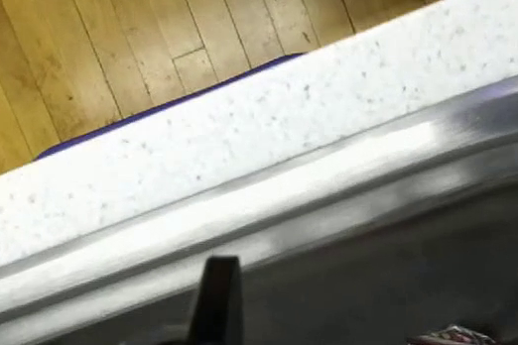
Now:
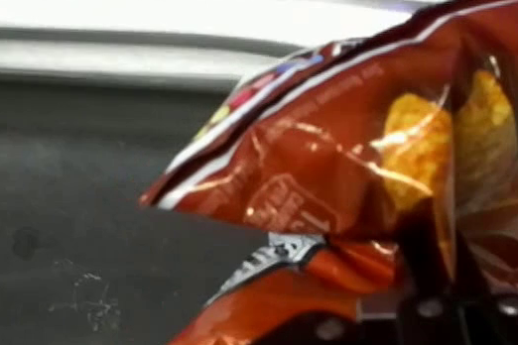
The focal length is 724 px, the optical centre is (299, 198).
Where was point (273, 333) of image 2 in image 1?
on the gripper
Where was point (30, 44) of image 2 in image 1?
[272, 231]
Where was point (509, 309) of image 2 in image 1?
on the gripper
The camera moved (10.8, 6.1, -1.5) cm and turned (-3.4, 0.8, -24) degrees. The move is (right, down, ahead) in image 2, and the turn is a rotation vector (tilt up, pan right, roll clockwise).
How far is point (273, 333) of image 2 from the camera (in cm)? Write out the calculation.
In image 1: it moves with the camera, so can't triangulate
Estimated depth ~ 11.9 cm
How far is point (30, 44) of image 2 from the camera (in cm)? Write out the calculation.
In image 1: (272, 231)
Lens distortion: small
Corrected for the turn = (272, 231) rotated by (3.4, -0.8, 24) degrees = (260, 173)
Parallax in x = 260 - 30 = 230 px
Pixels from centre = 260 - 299 = -39 px
Depth = (focal length * move right - pixels from centre * move ahead) / parallax = (724 * 10.8 - (-39) * (-1.5)) / 230 = (7819.2 - 58.5) / 230 = 7760.7 / 230 = 33.7 cm
